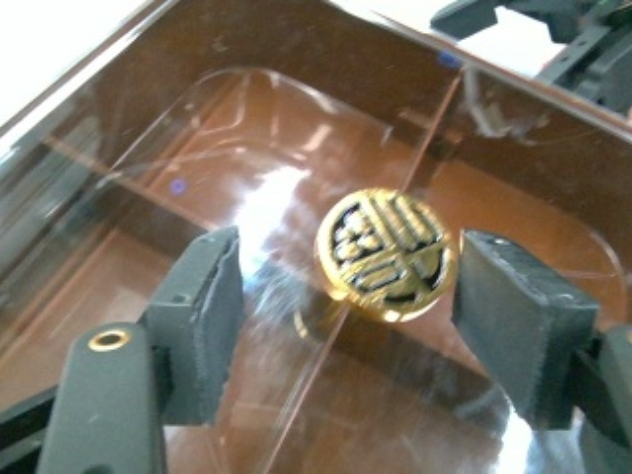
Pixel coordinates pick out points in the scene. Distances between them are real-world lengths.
pixel 417,257 to pixel 378,111 straight line = 141 mm
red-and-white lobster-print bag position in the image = not found
gold knob position in the image = 386,255
